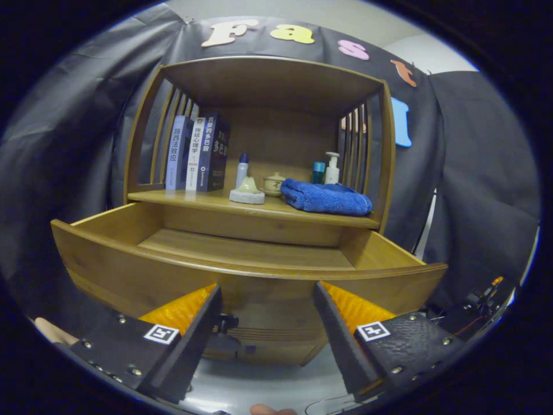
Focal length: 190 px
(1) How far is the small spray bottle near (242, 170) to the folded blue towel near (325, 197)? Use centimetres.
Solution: 30.1
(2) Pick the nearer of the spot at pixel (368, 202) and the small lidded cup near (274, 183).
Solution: spot at pixel (368, 202)
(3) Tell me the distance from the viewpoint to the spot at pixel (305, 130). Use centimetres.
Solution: 64.3
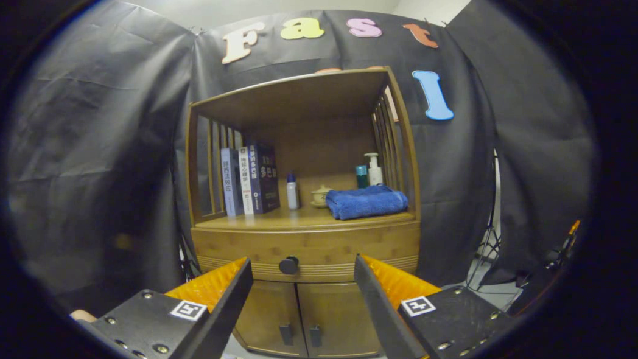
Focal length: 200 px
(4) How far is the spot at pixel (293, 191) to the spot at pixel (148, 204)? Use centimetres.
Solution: 58.0
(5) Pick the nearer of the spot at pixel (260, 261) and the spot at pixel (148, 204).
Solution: spot at pixel (260, 261)
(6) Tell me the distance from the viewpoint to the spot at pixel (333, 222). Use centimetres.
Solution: 41.5
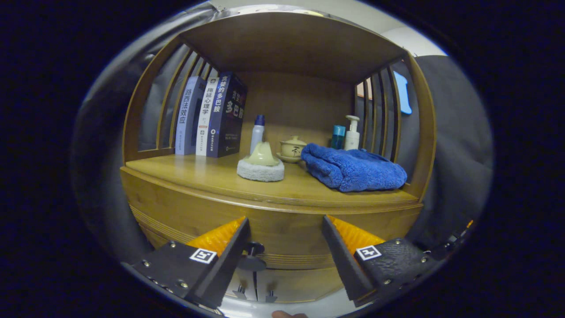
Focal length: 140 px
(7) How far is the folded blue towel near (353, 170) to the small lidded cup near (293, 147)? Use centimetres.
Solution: 22.0
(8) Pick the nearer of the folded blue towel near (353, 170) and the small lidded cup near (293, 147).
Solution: folded blue towel
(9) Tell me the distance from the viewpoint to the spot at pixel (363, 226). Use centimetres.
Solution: 14.7
